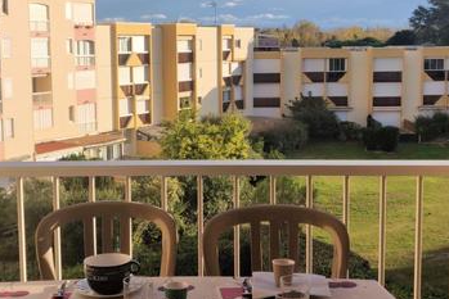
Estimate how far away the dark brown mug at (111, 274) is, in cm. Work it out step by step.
Edge pixels: (83, 267), (139, 267)
Actual span ≈ 12.0 cm
Span in the image = 139 − 83 = 56 px
Focal length ≈ 650 px
Distance = focal length × actual span ÷ span in the image = 650 × 12.0 ÷ 56 = 139.3 cm
